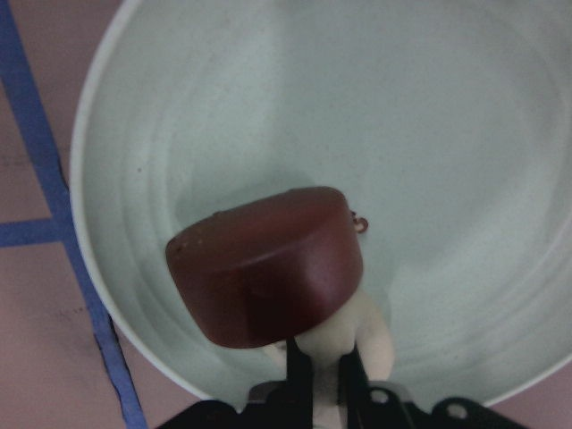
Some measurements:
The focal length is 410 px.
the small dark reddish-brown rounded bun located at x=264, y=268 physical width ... 58 mm
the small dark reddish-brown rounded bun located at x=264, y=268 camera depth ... 117 mm
